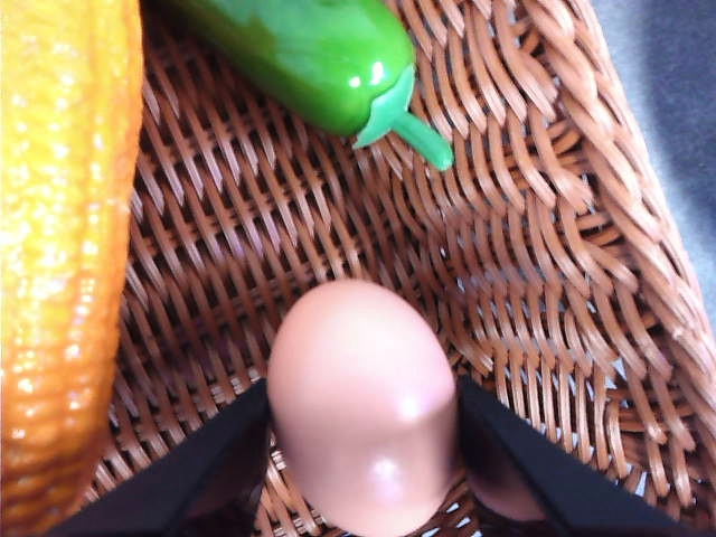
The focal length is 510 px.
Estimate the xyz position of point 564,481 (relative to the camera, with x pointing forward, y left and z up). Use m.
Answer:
(0.079, -0.030, -0.033)

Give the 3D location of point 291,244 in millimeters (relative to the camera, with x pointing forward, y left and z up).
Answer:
(143, 23, 7)

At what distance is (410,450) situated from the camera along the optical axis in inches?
4.25

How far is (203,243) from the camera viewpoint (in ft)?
0.463

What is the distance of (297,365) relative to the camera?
0.379 feet

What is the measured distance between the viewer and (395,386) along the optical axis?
11.1 centimetres

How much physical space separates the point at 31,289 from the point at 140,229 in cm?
4.8

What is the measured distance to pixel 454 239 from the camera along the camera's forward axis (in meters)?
0.138

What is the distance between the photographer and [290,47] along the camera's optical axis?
0.109 m

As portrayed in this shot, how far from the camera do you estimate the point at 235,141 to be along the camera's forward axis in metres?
0.140

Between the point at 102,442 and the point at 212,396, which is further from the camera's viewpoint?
the point at 212,396

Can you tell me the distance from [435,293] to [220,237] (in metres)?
0.063

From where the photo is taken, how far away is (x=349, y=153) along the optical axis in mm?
144

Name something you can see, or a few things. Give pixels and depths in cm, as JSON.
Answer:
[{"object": "brown wicker basket", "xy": [536, 256], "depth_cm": 12.1}, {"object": "pinkish-brown egg", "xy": [365, 380], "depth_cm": 11.0}, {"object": "yellow corn cob", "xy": [57, 256], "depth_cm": 9.3}, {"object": "green vegetable", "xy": [301, 50], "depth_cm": 10.8}]

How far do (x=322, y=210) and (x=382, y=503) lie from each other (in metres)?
0.077

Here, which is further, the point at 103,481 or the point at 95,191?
the point at 103,481

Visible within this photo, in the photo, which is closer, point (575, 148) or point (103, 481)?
point (575, 148)

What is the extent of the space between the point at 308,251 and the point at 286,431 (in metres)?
0.050
